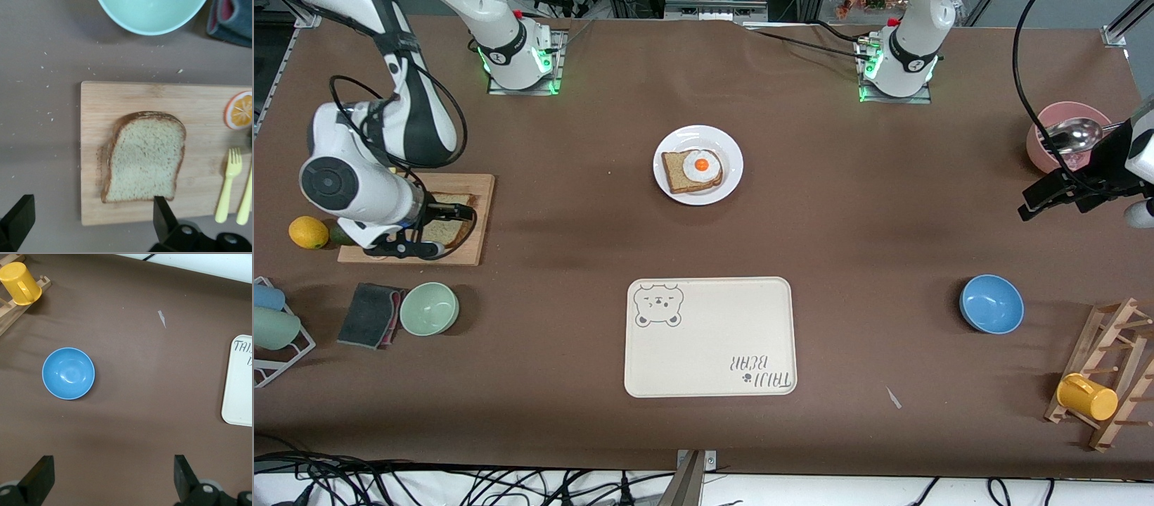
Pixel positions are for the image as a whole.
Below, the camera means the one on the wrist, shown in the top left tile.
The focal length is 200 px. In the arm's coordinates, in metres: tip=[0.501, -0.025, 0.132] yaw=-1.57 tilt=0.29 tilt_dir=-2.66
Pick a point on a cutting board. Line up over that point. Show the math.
Cutting board: at (202, 105)
Spot straight below the gripper: (87, 138)
Error right in the picture ≈ 0.161 m
Error up in the picture ≈ 0.038 m
Picture right, in the arm's axes = (cos(yaw), sin(yaw)) = (cos(-1.57), sin(-1.57)) = (0.001, -1.000)
Picture up, in the arm's axes = (-sin(yaw), cos(yaw)) = (1.000, 0.001)
Move = error right × picture right + error up × picture up = 0.161 × (0.001, -1.000) + 0.038 × (1.000, 0.001) = (0.038, -0.161) m
New position = tip + move = (0.501, -0.025) + (0.038, -0.161) = (0.539, -0.186) m
Length of the move = √(0.038² + (-0.161)²) = 0.165 m
Lined up to begin with (within 0.02 m)? 0.165 ≥ 0.02, so no
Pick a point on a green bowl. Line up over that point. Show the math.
Green bowl: at (152, 13)
Spot straight below the gripper: (87, 138)
Error right in the picture ≈ 0.076 m
Error up in the picture ≈ 0.148 m
Picture right, in the arm's axes = (cos(yaw), sin(yaw)) = (cos(-1.57), sin(-1.57)) = (0.001, -1.000)
Picture up, in the arm's axes = (-sin(yaw), cos(yaw)) = (1.000, 0.001)
Move = error right × picture right + error up × picture up = 0.076 × (0.001, -1.000) + 0.148 × (1.000, 0.001) = (0.148, -0.076) m
New position = tip + move = (0.501, -0.025) + (0.148, -0.076) = (0.649, -0.101) m
Length of the move = √(0.148² + (-0.076)²) = 0.166 m
Lined up to begin with (within 0.02 m)? 0.166 ≥ 0.02, so no
